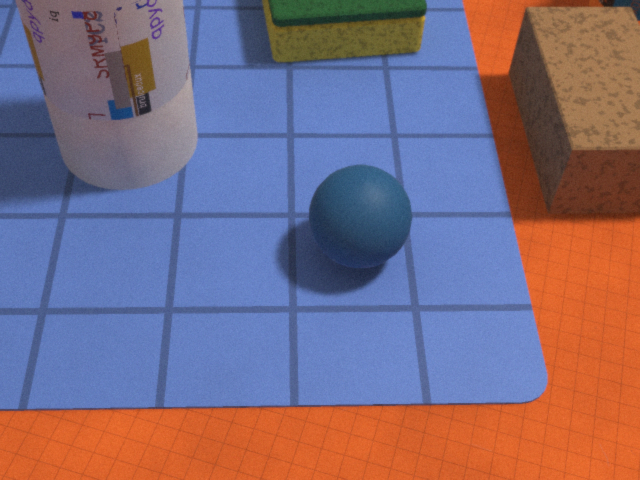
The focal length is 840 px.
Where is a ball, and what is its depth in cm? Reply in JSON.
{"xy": [360, 216], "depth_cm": 30.3}
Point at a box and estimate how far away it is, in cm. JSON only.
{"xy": [581, 105], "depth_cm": 34.0}
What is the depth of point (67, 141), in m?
0.341
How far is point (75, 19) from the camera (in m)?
0.287
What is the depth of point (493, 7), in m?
0.445
